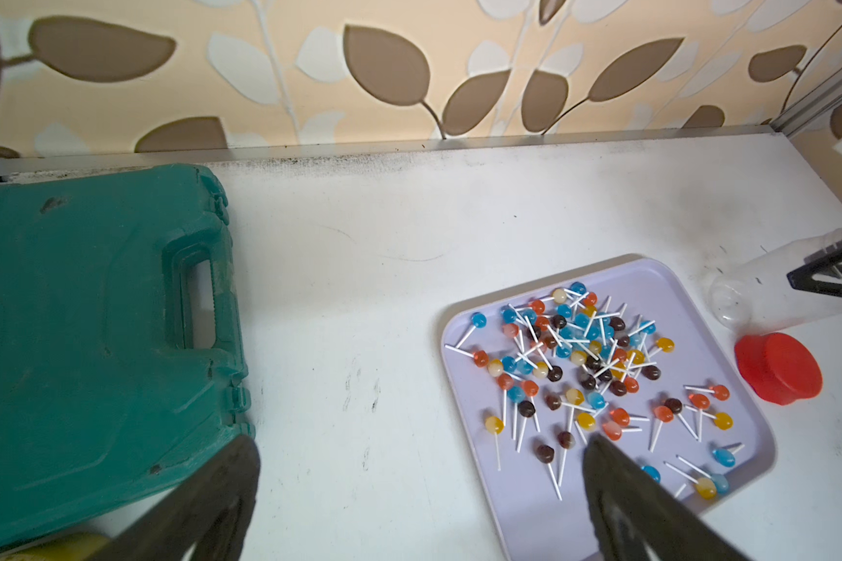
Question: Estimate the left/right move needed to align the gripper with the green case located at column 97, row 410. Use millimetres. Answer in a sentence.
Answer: For the fingers to line up with the green case, the hand should shift 211 millimeters to the left.

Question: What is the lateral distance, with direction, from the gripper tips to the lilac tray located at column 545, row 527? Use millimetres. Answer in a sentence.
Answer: Lining my fingers up with the lilac tray takes a sideways move of 103 millimeters to the right.

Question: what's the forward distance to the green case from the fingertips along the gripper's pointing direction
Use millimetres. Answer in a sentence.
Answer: Looking down the gripper's axis, the fingertips are behind the green case by 88 millimeters.

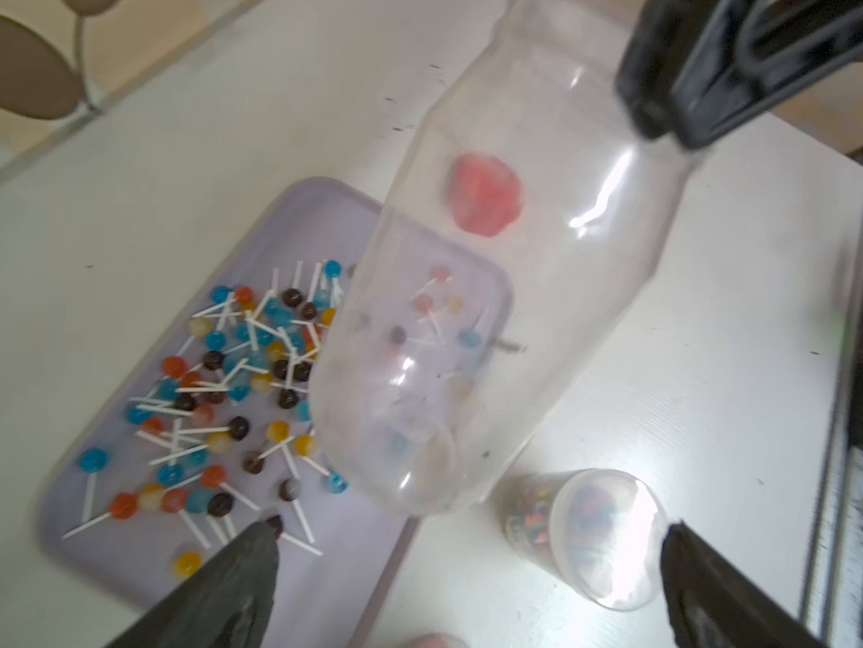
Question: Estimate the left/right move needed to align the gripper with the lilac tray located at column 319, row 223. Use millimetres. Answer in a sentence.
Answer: For the fingers to line up with the lilac tray, the hand should shift 133 millimeters to the left.

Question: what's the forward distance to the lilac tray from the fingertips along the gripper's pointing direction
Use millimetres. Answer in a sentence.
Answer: Looking down the gripper's axis, the fingertips are behind the lilac tray by 282 millimeters.

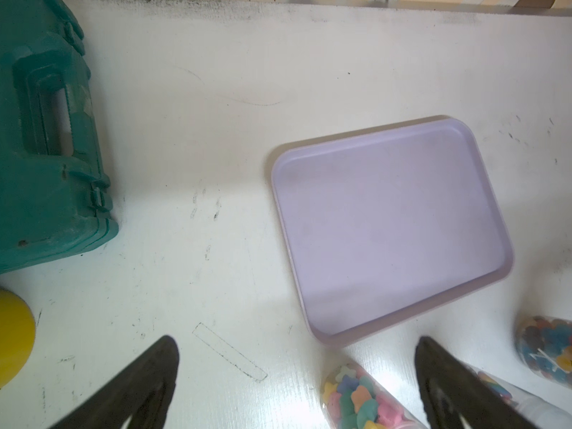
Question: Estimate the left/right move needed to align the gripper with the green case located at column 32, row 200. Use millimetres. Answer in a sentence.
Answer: For the fingers to line up with the green case, the hand should shift 217 millimeters to the left.

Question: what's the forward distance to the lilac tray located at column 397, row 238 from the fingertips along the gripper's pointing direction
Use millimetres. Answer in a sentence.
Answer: Looking down the gripper's axis, the fingertips are behind the lilac tray by 203 millimeters.

